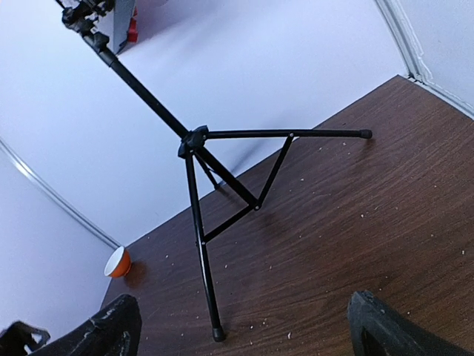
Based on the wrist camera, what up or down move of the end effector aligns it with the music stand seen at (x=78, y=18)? Move 0.199 metres up.
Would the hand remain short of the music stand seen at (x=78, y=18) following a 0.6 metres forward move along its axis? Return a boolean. False
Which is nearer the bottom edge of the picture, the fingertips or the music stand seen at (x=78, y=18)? The fingertips are nearer the bottom of the picture than the music stand seen at (x=78, y=18).
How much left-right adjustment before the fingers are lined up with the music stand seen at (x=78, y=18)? Just about 0.252 metres to the left.
